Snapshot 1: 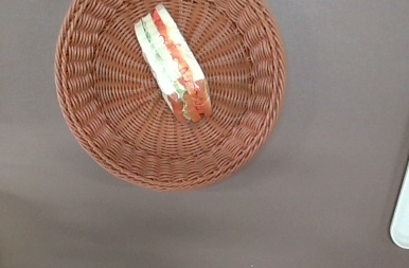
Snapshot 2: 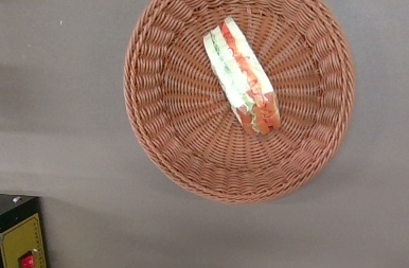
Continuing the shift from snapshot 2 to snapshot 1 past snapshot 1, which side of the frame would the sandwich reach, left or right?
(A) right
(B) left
(B)
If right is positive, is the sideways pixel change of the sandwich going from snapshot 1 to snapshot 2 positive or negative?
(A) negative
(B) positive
(B)
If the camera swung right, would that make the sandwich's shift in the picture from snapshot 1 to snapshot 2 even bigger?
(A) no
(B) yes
(A)
